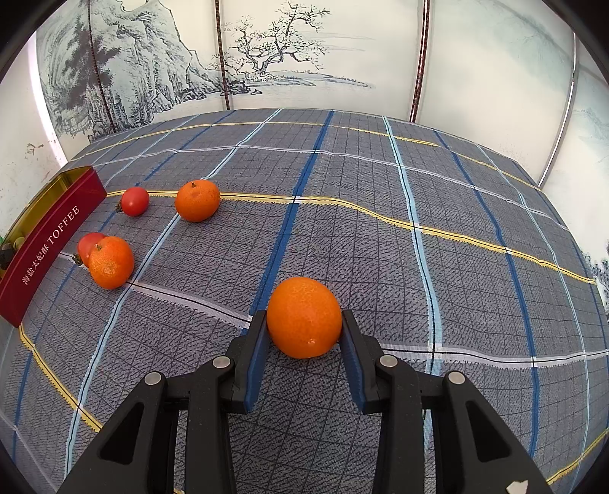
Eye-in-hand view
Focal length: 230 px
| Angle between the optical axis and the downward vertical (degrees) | 42 deg |
